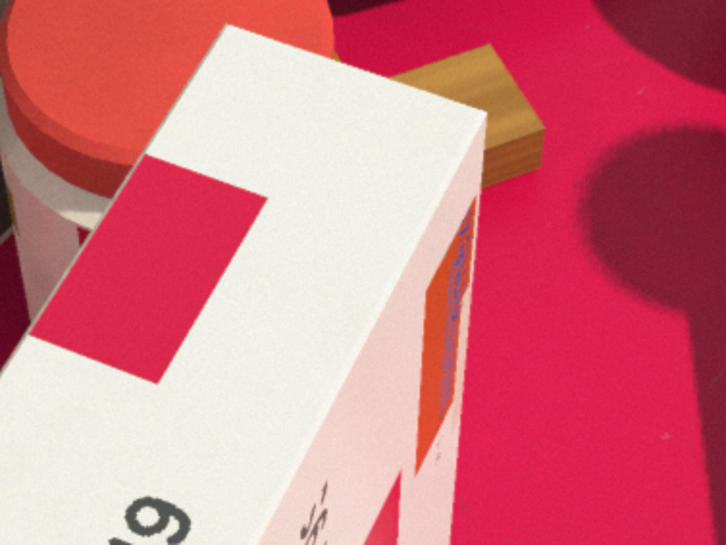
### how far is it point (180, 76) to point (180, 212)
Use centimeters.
11.3

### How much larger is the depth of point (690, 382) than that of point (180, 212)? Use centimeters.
20.1

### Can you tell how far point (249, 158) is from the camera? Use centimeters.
30.0

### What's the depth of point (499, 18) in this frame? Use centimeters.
55.8

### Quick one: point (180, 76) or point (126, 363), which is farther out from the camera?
point (180, 76)

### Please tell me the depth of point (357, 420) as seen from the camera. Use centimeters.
29.5

